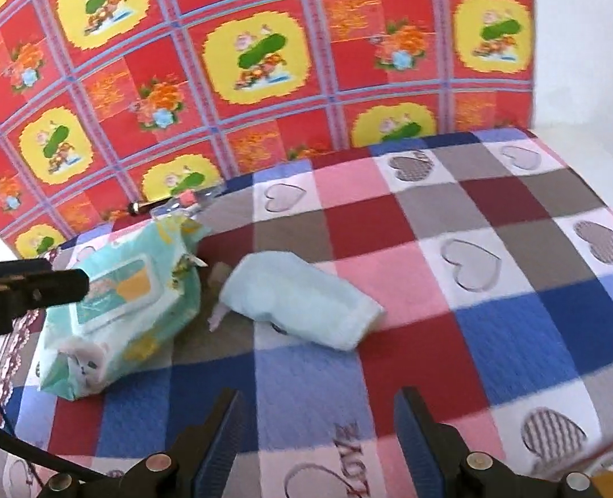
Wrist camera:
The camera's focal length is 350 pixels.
Question: What's the range from the camera to the small scrap at pixel 216,318? Roughly is fine. Reply in plain English.
Answer: The estimated depth of the small scrap at pixel 216,318 from the camera is 11 in.

Question: How much greater is the camera distance to the red patterned backdrop at pixel 218,54 than to the crumpled pale-blue tissue wad at pixel 301,301? Roughly is fine. Reply in plain English.
Answer: The front-to-back separation from the crumpled pale-blue tissue wad at pixel 301,301 back to the red patterned backdrop at pixel 218,54 is 4 in.

Question: Camera distance of the surface at 83,335? Roughly is fine. Reply in plain English.
Answer: From the lens, the surface at 83,335 is about 10 in away.

Question: Under 5 in from the camera, the checked heart-print cloth at pixel 520,286? Return a boolean.
Answer: False

Question: I'm trying to tell which is farther from the camera, the surface at 429,66 or the surface at 241,352. Reply in plain English.
Answer: Of the surface at 429,66 and the surface at 241,352, the more remote from the camera is the surface at 429,66.

Question: Is it the case that the surface at 104,138 is closer to the camera than the surface at 269,366? Return a boolean.
Answer: False

Question: Range to the surface at 326,100? Roughly is fine. Reply in plain English.
Answer: The depth at the surface at 326,100 is 16 in.

